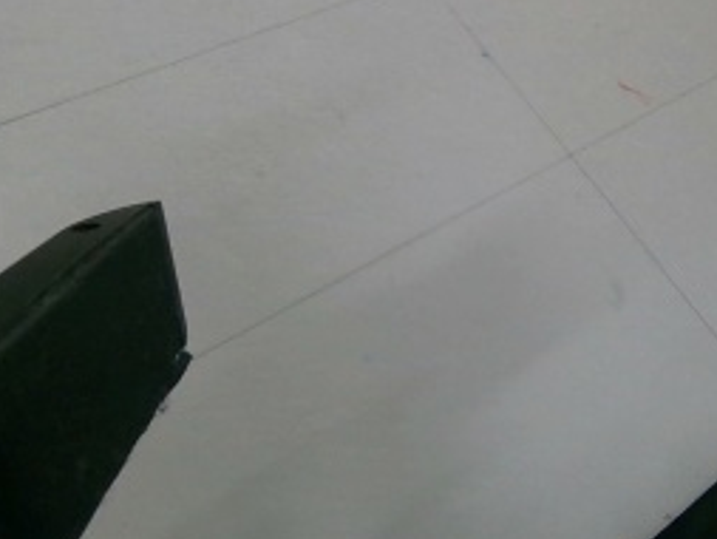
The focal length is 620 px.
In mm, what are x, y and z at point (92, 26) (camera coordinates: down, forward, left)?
(-78, 212, 84)

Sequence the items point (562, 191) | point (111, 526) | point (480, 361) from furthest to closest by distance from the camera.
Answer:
point (562, 191), point (480, 361), point (111, 526)

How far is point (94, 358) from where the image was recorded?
7.3 centimetres

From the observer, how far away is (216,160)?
0.19 m

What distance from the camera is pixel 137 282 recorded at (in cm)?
8.1

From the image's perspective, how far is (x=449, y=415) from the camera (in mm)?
164

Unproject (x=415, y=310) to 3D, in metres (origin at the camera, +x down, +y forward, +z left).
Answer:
(0.012, 0.176, -0.017)

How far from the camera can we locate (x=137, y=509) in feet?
0.50

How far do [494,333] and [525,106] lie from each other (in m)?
0.09

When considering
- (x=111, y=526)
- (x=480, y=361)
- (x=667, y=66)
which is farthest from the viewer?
(x=667, y=66)

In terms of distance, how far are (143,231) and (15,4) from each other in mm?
173

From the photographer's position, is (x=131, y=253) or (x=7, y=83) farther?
(x=7, y=83)

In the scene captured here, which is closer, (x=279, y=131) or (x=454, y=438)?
(x=454, y=438)

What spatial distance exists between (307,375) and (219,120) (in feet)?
0.28

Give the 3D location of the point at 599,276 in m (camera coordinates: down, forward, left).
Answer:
(0.002, 0.184, -0.075)

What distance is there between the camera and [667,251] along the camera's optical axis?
18.9cm

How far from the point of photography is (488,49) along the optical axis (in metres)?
0.22

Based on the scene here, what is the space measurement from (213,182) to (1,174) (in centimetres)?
5.7

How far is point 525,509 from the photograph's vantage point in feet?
0.51

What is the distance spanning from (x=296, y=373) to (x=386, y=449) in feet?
0.10

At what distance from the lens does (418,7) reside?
8.85 inches

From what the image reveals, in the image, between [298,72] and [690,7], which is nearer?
[298,72]

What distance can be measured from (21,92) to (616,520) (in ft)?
0.69
